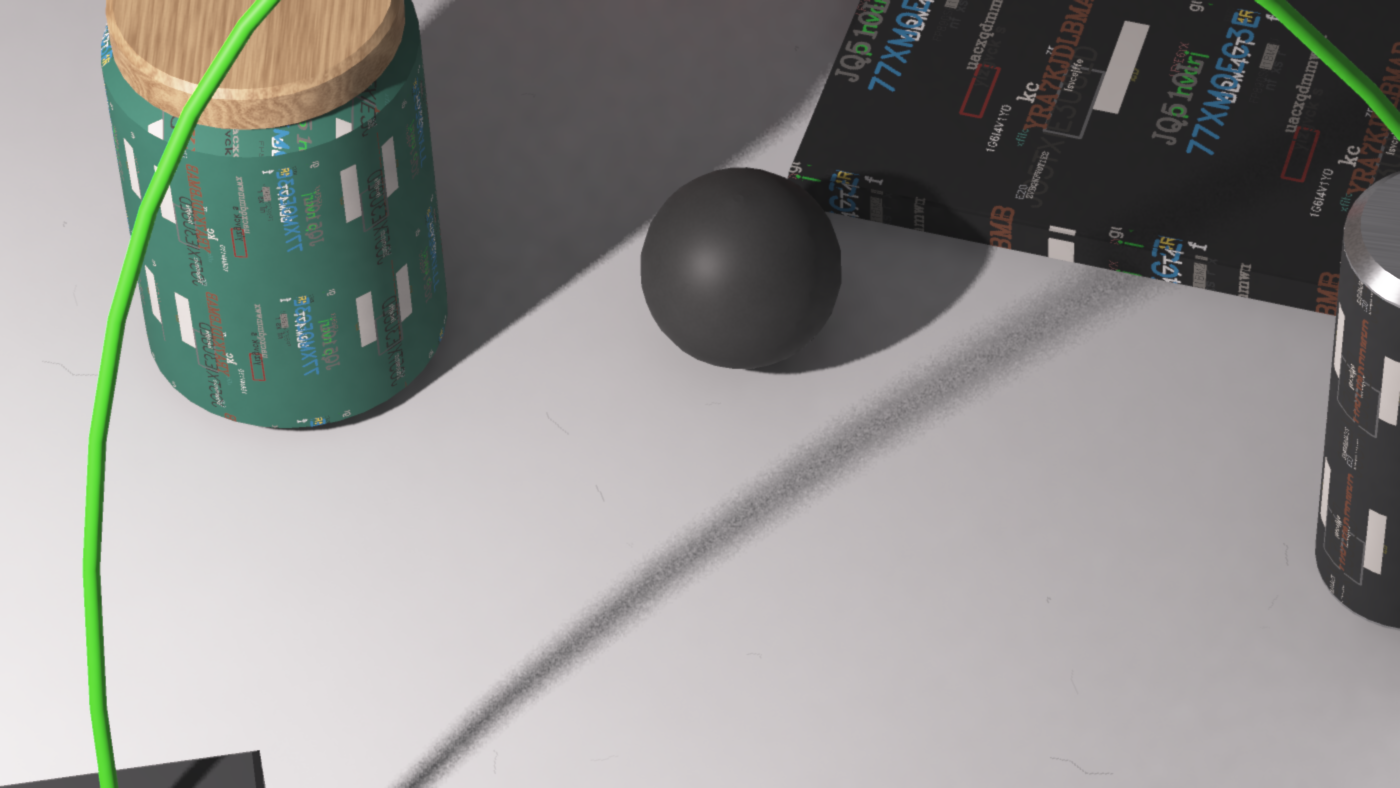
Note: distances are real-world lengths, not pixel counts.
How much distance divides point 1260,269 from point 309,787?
1.026ft

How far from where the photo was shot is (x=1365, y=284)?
1288 mm

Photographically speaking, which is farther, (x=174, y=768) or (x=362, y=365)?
(x=362, y=365)

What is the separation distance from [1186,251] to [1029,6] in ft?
0.357

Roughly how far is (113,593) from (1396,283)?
0.366 m

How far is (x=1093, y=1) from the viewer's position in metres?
1.525

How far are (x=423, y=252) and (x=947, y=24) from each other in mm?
196

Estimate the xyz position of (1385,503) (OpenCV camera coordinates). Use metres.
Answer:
(0.179, 0.029, 1.338)

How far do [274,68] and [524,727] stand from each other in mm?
188

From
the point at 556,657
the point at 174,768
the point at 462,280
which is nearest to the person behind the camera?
the point at 174,768

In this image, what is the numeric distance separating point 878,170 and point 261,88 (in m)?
0.220

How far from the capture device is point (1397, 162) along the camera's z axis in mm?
1477

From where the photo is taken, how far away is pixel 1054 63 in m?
1.509

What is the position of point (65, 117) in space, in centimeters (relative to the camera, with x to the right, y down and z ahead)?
(-18.9, -8.2, 152.5)

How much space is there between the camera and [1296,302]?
145.6 centimetres

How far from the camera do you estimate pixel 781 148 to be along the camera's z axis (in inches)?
59.31

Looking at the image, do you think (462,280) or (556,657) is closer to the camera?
(556,657)

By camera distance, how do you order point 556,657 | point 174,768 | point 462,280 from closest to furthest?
point 174,768, point 556,657, point 462,280

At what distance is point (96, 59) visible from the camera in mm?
1540

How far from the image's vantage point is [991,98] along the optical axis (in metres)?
1.500

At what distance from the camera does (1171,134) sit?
1488 millimetres

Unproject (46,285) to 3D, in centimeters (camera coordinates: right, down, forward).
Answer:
(-18.9, -3.1, 147.9)
